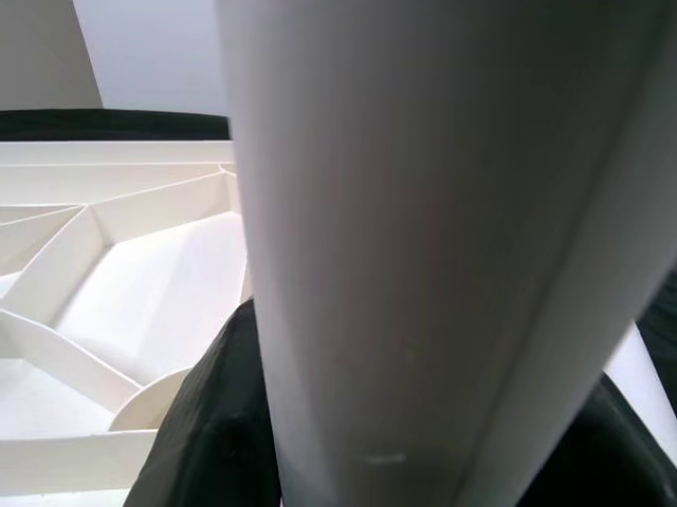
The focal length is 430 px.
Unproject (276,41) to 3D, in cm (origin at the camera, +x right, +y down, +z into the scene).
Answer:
(-0.7, -2.2, 4.5)

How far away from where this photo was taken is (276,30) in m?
0.044

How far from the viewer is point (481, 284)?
0.152ft

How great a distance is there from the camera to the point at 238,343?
0.221ft

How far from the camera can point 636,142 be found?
4.2 cm

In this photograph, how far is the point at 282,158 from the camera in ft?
0.162

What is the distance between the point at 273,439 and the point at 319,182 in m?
0.039

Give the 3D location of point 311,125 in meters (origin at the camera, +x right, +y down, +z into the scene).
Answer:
(-0.003, -0.013, 0.046)

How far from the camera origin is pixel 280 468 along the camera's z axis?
0.062 metres

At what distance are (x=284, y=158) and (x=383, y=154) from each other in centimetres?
1.3

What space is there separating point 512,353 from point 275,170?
0.117ft

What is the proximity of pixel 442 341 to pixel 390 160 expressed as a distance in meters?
0.022

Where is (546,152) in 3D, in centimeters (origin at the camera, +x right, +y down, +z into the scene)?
(2.0, -0.9, 4.0)

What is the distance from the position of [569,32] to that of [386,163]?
19 millimetres

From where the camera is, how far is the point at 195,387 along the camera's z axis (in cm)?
6.3

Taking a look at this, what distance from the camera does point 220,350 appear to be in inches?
2.66

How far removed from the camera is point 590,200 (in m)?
0.043

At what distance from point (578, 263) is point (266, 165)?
0.122ft
